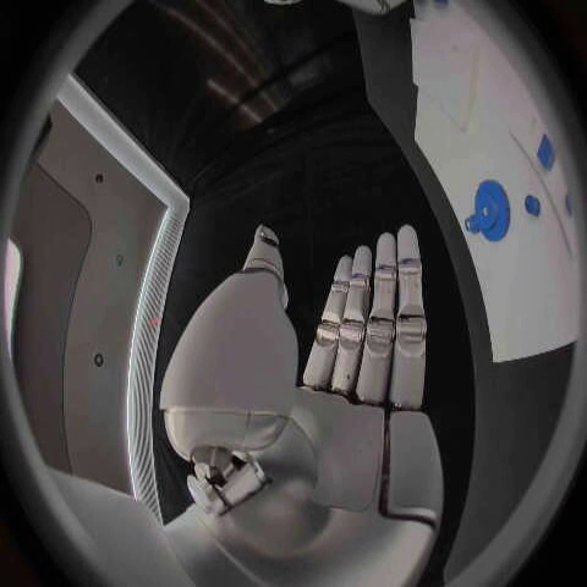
### Which is closer to where the photo was taken from, the spot at pixel x=438, y=345 or the spot at pixel x=276, y=174? Tell me briefly.
Looks like the spot at pixel x=438, y=345.

### Compute the depth of the spot at pixel x=237, y=195 in camera coordinates. (in mm) Tell me briefly.
1104 millimeters, roughly.

### is the spot at pixel x=328, y=163 further away than 400 millimeters from cam
Yes or no?
Yes

### Please tell me the depth of the spot at pixel x=209, y=198 as seen from the camera. (in mm) Tell me briefly.
Around 1287 millimeters.

### What's the camera's distance to the spot at pixel x=176, y=329 (mm)? Tell me briefly.
Close to 1073 millimeters.

### From this vantage point, how far off is the spot at pixel x=314, y=284 (mm)? Tell me briefly.
I'd say 708 millimeters.

